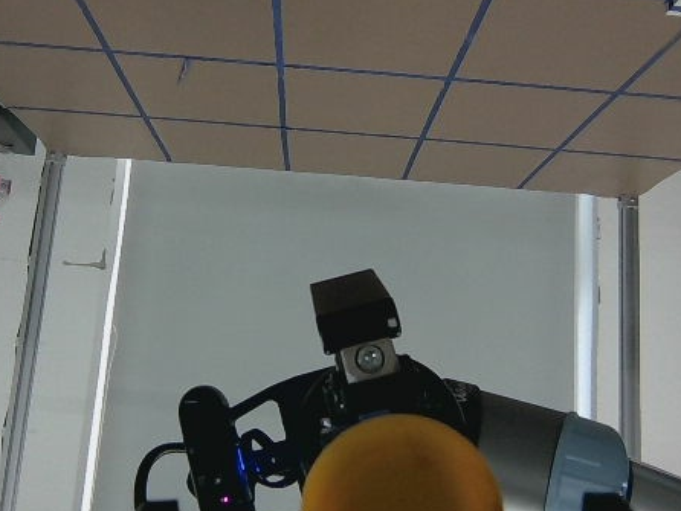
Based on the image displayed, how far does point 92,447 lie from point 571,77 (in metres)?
2.04

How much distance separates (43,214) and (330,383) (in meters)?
1.20

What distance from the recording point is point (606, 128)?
3.763 ft

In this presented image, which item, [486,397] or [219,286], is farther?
[219,286]

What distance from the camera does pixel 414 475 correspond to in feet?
0.70

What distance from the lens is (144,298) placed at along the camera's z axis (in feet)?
8.13

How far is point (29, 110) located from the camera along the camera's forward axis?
118.0 centimetres

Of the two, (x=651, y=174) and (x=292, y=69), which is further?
(x=651, y=174)

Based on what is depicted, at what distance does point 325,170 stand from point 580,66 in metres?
0.60

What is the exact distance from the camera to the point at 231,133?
1.26m

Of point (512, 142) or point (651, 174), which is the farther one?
point (651, 174)

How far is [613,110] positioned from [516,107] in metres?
0.14

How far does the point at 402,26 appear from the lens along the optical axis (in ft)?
2.88

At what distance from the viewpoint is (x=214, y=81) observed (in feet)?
3.44

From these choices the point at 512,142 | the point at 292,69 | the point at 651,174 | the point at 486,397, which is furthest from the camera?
the point at 651,174

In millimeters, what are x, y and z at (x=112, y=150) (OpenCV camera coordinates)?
(-439, -203, 1356)

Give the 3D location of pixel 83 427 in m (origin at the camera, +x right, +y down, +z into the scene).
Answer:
(-0.886, 0.594, 2.414)

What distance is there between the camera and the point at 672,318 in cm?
249.7

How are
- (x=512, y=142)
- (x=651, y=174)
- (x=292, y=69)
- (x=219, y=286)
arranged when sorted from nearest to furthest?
(x=292, y=69)
(x=512, y=142)
(x=651, y=174)
(x=219, y=286)

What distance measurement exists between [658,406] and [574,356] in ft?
1.10

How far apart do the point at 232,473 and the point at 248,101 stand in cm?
84.1

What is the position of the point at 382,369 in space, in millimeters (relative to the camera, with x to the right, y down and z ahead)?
(19, 51, 315)

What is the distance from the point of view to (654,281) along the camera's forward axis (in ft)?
8.26
